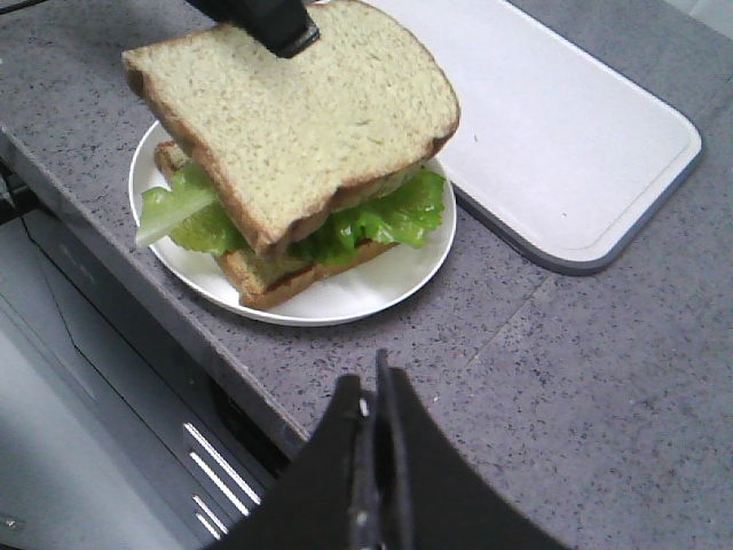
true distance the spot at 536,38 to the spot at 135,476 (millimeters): 989
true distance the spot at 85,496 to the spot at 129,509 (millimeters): 83
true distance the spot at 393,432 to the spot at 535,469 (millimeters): 212
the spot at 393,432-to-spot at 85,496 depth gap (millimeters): 930
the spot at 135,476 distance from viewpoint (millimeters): 1050
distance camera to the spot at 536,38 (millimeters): 509
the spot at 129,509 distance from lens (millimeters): 1018
